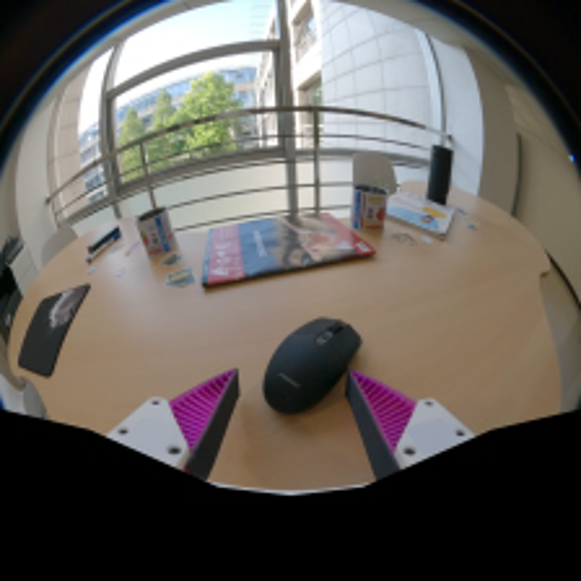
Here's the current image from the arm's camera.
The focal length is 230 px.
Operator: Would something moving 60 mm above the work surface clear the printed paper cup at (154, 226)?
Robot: Nope.
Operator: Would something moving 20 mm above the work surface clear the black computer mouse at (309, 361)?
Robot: Nope.
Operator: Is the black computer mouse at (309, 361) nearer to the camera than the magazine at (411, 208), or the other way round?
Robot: The black computer mouse.
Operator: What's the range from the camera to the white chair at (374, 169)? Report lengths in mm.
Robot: 1247 mm.
